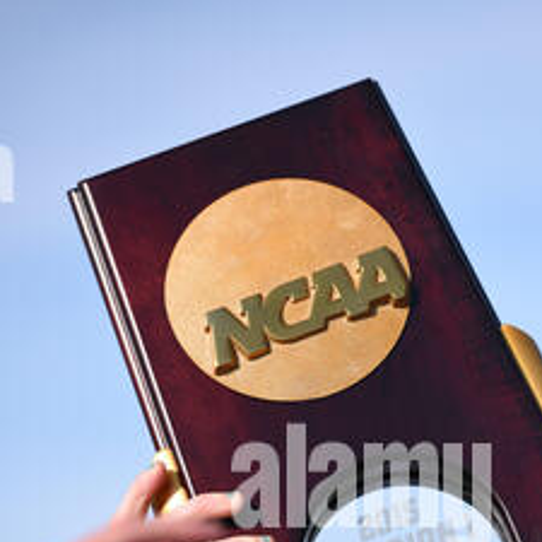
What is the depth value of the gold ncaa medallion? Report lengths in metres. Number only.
1.007

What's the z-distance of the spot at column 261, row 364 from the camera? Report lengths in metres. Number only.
0.991

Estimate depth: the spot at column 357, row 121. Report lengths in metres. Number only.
1.055

